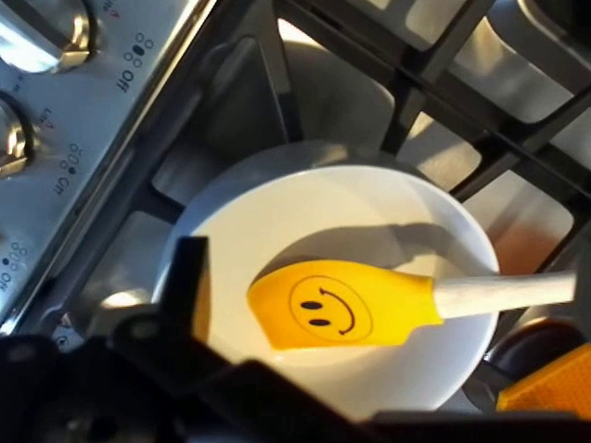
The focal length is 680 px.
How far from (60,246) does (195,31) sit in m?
0.145

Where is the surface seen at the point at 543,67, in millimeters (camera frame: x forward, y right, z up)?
(390, 140, 88)

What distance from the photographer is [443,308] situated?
346mm

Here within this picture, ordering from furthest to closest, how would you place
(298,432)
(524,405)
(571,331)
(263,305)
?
(571,331) → (524,405) → (263,305) → (298,432)

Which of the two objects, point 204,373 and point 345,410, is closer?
point 204,373

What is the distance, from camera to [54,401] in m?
0.102

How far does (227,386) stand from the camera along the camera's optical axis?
0.094 meters

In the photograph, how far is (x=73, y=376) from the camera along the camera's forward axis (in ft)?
0.361

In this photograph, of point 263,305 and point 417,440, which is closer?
point 417,440

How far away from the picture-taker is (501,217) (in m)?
0.440

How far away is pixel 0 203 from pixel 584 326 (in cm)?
32.0

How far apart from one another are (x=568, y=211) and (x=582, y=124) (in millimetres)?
59

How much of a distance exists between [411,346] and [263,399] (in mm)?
317

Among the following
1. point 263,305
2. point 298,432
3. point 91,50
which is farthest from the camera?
point 263,305

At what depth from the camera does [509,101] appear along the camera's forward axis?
0.399 meters

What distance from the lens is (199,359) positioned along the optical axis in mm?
107

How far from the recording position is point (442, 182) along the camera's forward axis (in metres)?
0.420

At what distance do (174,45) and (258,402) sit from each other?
28.3 cm

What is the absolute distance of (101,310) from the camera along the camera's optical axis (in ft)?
1.339

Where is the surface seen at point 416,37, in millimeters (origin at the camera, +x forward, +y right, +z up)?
(371, 66, 101)

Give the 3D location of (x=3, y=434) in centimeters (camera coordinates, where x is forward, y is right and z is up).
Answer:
(9.0, -3.9, -2.8)

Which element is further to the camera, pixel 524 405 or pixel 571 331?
pixel 571 331

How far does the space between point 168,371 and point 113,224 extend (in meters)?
0.282
